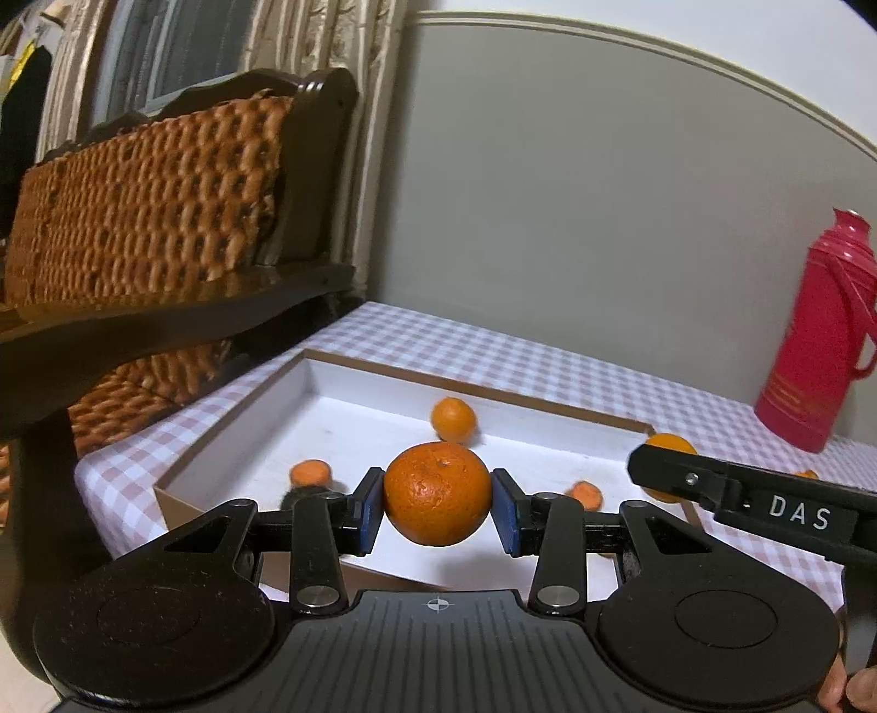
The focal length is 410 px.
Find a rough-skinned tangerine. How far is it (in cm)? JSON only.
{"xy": [437, 494], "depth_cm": 13.1}
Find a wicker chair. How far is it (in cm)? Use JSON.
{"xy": [143, 231], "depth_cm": 58.0}
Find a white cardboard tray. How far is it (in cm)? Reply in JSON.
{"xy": [351, 423], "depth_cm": 34.8}
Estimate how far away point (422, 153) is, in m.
0.62
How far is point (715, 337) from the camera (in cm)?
56.1
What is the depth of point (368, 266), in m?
0.69
